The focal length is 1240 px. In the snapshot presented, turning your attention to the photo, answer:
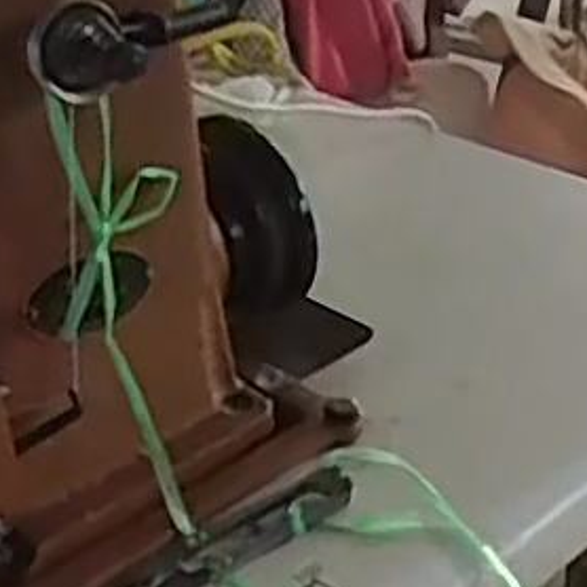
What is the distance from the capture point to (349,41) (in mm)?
1236

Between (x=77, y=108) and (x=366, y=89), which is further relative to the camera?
(x=366, y=89)

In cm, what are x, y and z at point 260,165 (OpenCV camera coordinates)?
(-1.4, -5.5, 54.8)

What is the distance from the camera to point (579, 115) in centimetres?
118.9

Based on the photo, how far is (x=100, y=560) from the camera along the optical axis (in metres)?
0.464

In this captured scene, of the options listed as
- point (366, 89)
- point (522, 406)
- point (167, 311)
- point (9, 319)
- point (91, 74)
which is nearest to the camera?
point (91, 74)

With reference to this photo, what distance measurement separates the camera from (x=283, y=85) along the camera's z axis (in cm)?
86.7

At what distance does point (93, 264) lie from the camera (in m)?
0.446

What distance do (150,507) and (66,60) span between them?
0.563 ft

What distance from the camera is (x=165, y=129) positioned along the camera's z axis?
0.470 meters

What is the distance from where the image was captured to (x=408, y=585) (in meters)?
0.453

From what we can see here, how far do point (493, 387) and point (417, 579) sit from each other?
0.289 meters

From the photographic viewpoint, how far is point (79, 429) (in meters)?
0.484

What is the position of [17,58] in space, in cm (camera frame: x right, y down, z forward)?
(-8.7, -7.4, 40.5)

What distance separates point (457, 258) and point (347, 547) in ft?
0.996

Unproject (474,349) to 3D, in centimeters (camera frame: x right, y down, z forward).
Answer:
(10.7, 3.3, 73.3)

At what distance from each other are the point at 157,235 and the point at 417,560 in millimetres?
157

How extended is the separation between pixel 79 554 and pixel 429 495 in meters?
0.134

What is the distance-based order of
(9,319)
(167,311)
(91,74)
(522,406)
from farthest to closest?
(522,406) > (167,311) > (9,319) > (91,74)

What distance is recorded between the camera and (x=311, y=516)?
0.479 meters

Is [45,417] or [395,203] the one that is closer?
[45,417]

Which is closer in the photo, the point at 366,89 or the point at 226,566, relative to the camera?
the point at 226,566

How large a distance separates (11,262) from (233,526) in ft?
0.423
